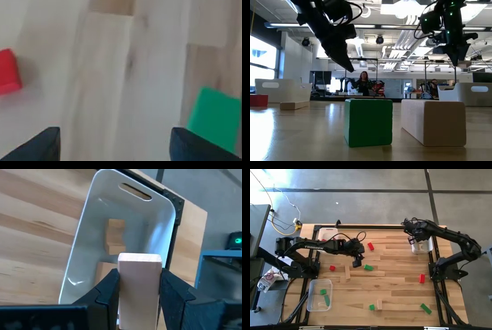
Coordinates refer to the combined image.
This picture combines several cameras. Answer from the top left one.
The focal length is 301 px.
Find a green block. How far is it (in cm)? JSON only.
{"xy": [215, 116], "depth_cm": 20.4}
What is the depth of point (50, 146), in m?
0.086
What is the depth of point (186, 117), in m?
0.216
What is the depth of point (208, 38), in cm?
23.4
